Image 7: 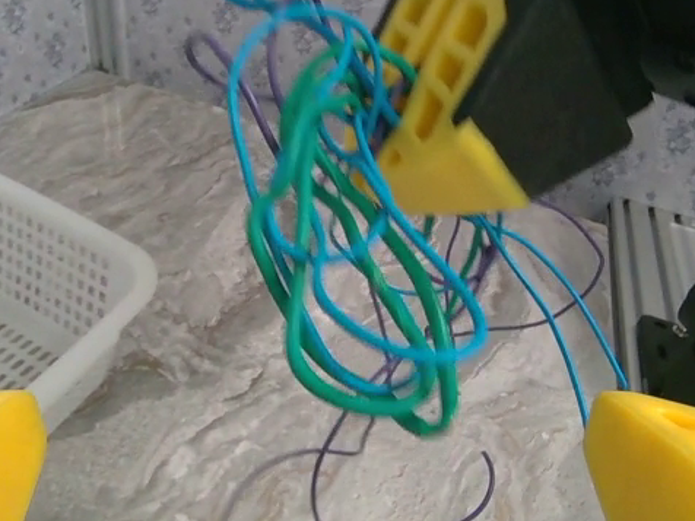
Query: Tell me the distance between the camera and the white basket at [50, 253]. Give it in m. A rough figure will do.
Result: 0.41
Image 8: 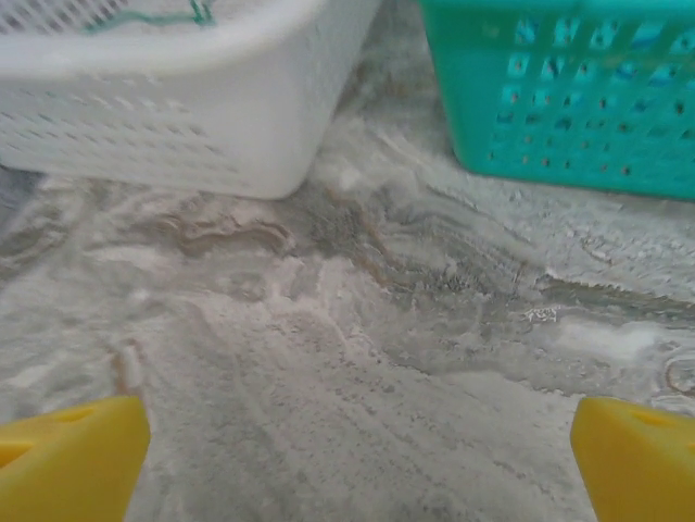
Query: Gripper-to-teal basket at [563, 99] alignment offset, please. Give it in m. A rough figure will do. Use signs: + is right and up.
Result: (0.07, 0.06)
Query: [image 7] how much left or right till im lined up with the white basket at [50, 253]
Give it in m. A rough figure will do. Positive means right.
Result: -0.19
